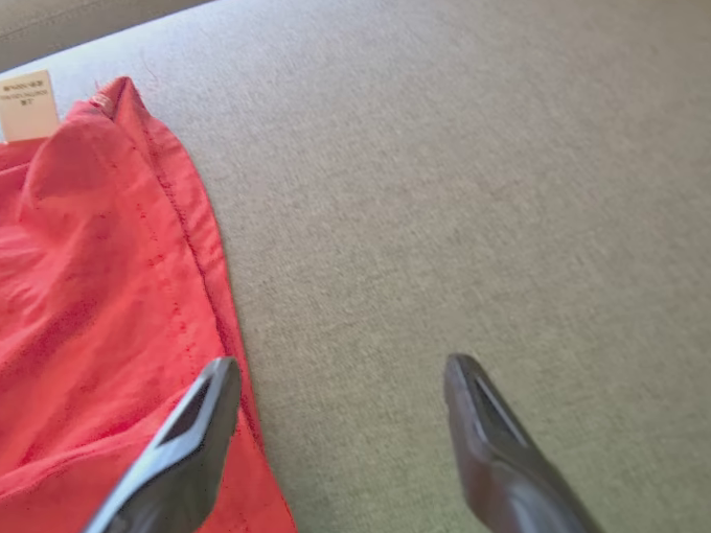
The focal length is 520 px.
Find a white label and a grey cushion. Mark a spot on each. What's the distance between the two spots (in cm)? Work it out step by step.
White label: at (26, 109), depth ≈ 24.5 cm
Grey cushion: at (579, 158), depth ≈ 19.8 cm
Difference in the image plane ≈ 24.1 cm
Depth difference = 24.5 - 19.8 = 4.7 cm
Distance = √(difference in the image plane² + depth difference²) = √(24.1² + 4.7²) = 24.6 cm
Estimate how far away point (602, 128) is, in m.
0.207
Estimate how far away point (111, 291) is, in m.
0.183
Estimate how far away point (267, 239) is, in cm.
19.8
